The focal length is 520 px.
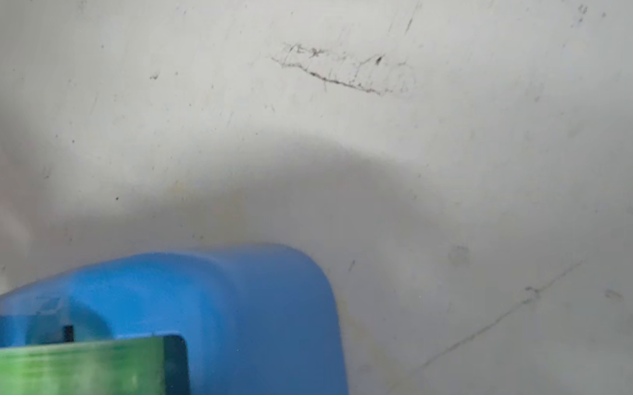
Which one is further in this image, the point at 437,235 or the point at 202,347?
the point at 437,235

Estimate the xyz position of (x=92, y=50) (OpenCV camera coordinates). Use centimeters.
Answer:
(-7.6, -4.7, 16.5)

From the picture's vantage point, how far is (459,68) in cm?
13.7

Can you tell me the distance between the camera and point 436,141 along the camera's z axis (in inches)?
5.40

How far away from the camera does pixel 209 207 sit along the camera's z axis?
0.148m

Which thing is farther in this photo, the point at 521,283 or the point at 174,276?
the point at 521,283

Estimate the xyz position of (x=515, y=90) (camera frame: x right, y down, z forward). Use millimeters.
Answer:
(42, -23, 135)

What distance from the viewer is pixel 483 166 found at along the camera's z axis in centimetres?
13.5

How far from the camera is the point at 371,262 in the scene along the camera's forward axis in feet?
0.452

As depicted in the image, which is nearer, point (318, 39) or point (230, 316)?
point (230, 316)

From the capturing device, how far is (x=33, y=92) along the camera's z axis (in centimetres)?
17.0

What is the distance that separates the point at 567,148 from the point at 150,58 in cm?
11.0

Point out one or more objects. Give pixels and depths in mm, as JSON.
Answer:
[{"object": "green roll", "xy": [70, 383], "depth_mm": 83}, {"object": "blue tape", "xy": [251, 313], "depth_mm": 102}]

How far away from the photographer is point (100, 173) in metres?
0.158

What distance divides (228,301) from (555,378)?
0.071 m

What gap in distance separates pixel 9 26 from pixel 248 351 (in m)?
0.157

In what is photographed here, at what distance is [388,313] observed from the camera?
0.136m

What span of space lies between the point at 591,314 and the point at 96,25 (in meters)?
0.152
